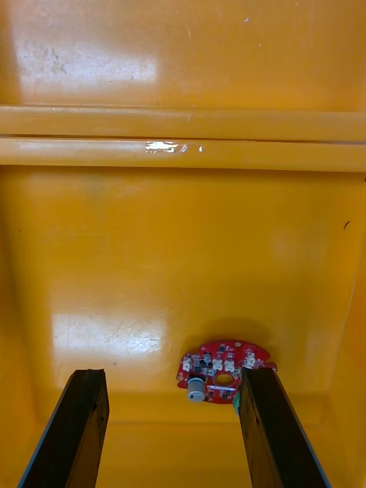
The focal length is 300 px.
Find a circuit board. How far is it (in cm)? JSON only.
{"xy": [221, 371], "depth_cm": 27.7}
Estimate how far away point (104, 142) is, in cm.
16.4
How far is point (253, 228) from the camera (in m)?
0.246
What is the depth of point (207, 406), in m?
0.306
